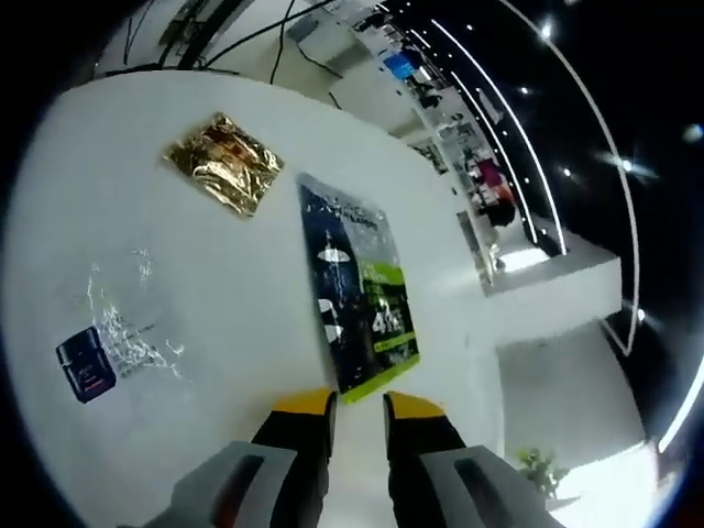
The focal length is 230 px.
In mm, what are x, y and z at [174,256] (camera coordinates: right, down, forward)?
(-77, -12, 73)

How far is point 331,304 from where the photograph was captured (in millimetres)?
141

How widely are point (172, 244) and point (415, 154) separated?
60.5cm

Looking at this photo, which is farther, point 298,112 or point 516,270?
point 516,270

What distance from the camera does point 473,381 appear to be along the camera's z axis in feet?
1.347

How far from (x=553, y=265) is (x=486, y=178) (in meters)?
2.042

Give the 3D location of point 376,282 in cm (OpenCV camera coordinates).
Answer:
(1.3, -0.2, 19.1)

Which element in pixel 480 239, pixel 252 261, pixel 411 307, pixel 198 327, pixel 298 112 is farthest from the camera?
pixel 480 239

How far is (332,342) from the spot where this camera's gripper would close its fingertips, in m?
0.023

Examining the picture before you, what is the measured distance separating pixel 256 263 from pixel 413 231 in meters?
0.244

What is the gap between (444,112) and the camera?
346.3 centimetres

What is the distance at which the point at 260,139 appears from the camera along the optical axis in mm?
125

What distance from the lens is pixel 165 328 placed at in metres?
0.064

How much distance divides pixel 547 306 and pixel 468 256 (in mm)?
2186

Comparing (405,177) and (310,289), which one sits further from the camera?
(405,177)

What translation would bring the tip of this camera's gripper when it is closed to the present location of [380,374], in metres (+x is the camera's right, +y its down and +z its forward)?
(0.016, 0.015, 0.037)

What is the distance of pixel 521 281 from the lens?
2.230 m

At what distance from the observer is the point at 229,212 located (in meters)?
0.099

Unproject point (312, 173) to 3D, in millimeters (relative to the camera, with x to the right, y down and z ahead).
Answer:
(-37, -86, 162)

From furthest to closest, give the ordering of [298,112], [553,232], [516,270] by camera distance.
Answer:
[553,232] > [516,270] > [298,112]

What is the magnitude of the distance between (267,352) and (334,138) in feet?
0.708

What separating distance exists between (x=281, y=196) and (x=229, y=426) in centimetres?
12.8

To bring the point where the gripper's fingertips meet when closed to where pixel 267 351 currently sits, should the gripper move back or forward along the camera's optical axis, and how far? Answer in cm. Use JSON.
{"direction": "back", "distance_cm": 2.5}

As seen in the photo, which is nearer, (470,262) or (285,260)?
(285,260)

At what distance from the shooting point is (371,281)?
184mm

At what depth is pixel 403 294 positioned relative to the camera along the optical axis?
22.4 cm

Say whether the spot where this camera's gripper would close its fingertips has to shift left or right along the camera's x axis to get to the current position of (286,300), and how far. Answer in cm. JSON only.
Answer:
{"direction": "left", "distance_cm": 3.7}
